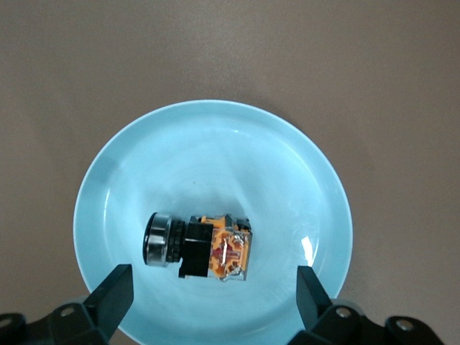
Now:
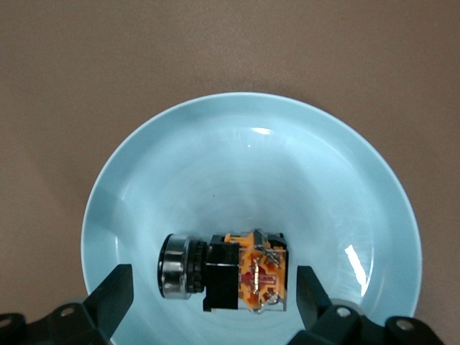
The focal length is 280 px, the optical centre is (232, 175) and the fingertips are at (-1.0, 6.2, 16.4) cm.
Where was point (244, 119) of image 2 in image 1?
[226, 122]
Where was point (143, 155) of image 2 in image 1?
[137, 142]
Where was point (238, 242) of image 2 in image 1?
[212, 223]
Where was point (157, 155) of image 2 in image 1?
[149, 144]
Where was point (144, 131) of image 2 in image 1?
[142, 122]
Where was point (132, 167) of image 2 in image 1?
[127, 151]
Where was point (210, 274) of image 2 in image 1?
[187, 248]
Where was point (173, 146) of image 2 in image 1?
[164, 138]
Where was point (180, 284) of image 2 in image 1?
[161, 254]
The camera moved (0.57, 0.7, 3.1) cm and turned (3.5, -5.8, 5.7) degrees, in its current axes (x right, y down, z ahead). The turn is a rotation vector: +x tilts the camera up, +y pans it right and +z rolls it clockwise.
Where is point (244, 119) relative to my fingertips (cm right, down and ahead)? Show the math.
Match in image 1: (226, 122)
Lens distortion: small
With the camera's turn undone = (226, 122) rotated by (-3.5, 5.8, -5.7) degrees = (250, 139)
Parallax in y = 139 − 119 = 20 px
Pixels from centre = 139 − 175 = -36 px
Depth = (focal length × move down − pixels from centre × move ahead) ÷ parallax = (280 × 0.7 − (-36) × 3.1) ÷ 20 = (196 − (-111.6)) ÷ 20 = 307.6 ÷ 20 = 15.4 cm
Right of the camera = (x − centre x) × depth ÷ focal length = (244 − 232) × 15.4 ÷ 280 = 0.7 cm
Down from the camera = (y − centre y) × depth ÷ focal length = (119 − 175) × 15.4 ÷ 280 = -3.1 cm
Offset = (right, down, depth) − fingertips = (0.7, -3.1, 15.4) − (-1.0, 6.2, 16.4) = (1.7, -9.3, -1.0) cm
Between the fingers? no
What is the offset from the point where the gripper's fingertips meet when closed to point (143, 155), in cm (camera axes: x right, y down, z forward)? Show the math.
Match in image 1: (137, 142)
Lens distortion: small
With the camera's turn undone = (137, 142) rotated by (-3.5, 5.8, -5.7) degrees = (166, 168)
Parallax in x = 166 − 143 = 23 px
Pixels from centre = 166 − 232 = -66 px
Depth = (focal length × move right − pixels from centre × move ahead) ÷ parallax = (280 × 0.57 − (-66) × 3.1) ÷ 23 = (159.6 − (-204.6)) ÷ 23 = 364.2 ÷ 23 = 15.8 cm
Right of the camera = (x − centre x) × depth ÷ focal length = (143 − 232) × 15.8 ÷ 280 = -5.0 cm
Down from the camera = (y − centre y) × depth ÷ focal length = (155 − 175) × 15.8 ÷ 280 = -1.1 cm
Offset = (right, down, depth) − fingertips = (-5.0, -1.1, 15.8) − (-1.0, 6.2, 16.4) = (-4.0, -7.3, -0.6) cm
Between the fingers? no
